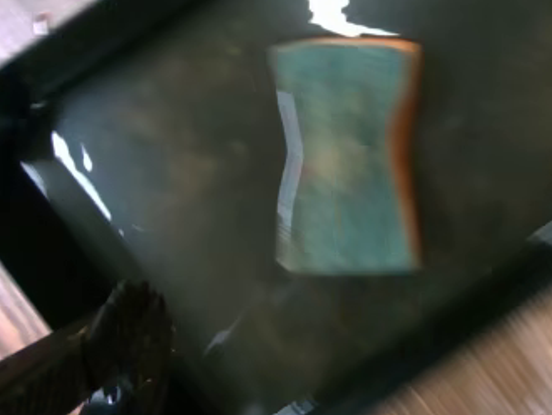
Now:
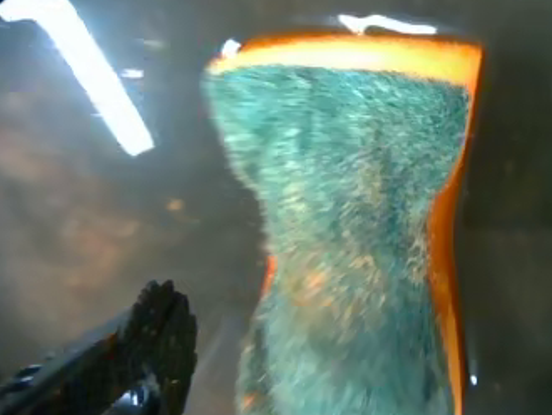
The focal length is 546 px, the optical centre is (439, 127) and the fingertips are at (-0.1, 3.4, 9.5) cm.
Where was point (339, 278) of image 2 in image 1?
[343, 157]
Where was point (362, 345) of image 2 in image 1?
[352, 197]
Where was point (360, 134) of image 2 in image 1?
[356, 76]
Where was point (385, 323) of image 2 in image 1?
[369, 181]
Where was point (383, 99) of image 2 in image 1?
[369, 59]
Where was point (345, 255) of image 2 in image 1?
[344, 144]
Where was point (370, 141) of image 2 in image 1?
[361, 80]
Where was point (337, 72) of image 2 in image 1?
[345, 46]
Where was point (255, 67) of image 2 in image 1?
[302, 46]
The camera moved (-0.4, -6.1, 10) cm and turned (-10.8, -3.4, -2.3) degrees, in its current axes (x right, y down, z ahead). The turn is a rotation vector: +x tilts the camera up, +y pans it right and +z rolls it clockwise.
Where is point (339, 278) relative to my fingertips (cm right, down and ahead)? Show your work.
In image 1: (343, 157)
Lens distortion: small
With the camera's turn undone = (343, 157) rotated by (10.8, 3.4, 2.3) degrees = (376, 51)
Disparity in y = 51 - 278 = -227 px
Pixels from centre = 51 - 127 = -76 px
Depth = (focal length × move down - pixels from centre × move ahead) / disparity = (546 × (-6.1) - (-76) × 10) / (-227) = (-3330.6 - (-760)) / (-227) = -2570.6 / (-227) = 11.3 cm
Right of the camera = (x - centre x) × depth / focal length = (339 - 439) × 11.3 / 546 = -2.1 cm
Down from the camera = (y - centre y) × depth / focal length = (278 - 127) × 11.3 / 546 = 3.1 cm
From the fingertips = (right, down, depth) - fingertips = (-2.1, 3.1, 11.3) - (-0.1, 3.4, 9.5) = (-2.0, -0.3, 1.8) cm
If I closed now, would that point be between the fingertips? no
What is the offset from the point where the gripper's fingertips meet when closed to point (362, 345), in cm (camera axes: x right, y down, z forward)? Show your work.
In image 1: (352, 197)
Lens distortion: small
With the camera's turn undone = (352, 197) rotated by (10.8, 3.4, 2.3) degrees = (385, 91)
Disparity in y = 91 - 345 = -254 px
Pixels from centre = 91 - 127 = -36 px
Depth = (focal length × move down - pixels from centre × move ahead) / disparity = (546 × (-6.1) - (-36) × 10) / (-254) = (-3330.6 - (-360)) / (-254) = -2970.6 / (-254) = 11.7 cm
Right of the camera = (x - centre x) × depth / focal length = (362 - 439) × 11.7 / 546 = -1.6 cm
Down from the camera = (y - centre y) × depth / focal length = (345 - 127) × 11.7 / 546 = 4.7 cm
From the fingertips = (right, down, depth) - fingertips = (-1.6, 4.7, 11.7) - (-0.1, 3.4, 9.5) = (-1.5, 1.3, 2.2) cm
If I closed now, would that point be between the fingertips? no
